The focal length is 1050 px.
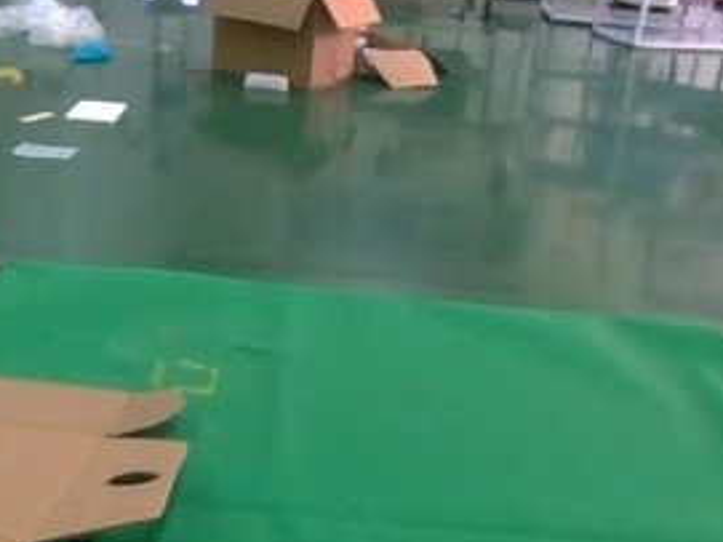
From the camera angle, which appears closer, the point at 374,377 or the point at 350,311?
the point at 374,377

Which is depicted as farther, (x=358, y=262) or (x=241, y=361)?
(x=358, y=262)

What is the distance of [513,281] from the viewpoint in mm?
2747

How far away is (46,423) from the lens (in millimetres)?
548

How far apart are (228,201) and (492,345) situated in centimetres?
240.0

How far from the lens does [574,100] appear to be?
4298 millimetres

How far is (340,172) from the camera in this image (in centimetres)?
334.1

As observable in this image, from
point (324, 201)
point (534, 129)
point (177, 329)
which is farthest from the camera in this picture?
point (534, 129)

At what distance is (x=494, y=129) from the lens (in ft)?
12.706

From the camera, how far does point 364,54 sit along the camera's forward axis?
4.397 metres

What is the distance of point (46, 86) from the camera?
12.537 ft

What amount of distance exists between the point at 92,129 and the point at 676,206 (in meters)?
1.888

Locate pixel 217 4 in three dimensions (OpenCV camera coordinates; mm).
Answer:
(-582, -1070, 4178)

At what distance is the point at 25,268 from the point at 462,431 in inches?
13.44

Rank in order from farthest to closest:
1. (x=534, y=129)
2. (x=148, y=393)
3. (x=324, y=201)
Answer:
1. (x=534, y=129)
2. (x=324, y=201)
3. (x=148, y=393)

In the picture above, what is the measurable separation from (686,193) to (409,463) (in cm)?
309.4

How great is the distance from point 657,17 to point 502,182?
2.439m

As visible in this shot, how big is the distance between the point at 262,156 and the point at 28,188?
0.787m

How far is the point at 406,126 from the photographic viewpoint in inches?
150.59

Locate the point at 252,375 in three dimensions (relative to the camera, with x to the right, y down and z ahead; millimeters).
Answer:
(-67, 63, 631)

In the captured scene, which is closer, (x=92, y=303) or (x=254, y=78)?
(x=92, y=303)

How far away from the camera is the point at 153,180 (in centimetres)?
312.7

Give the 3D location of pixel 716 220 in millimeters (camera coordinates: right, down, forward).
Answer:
(1048, -150, 3265)
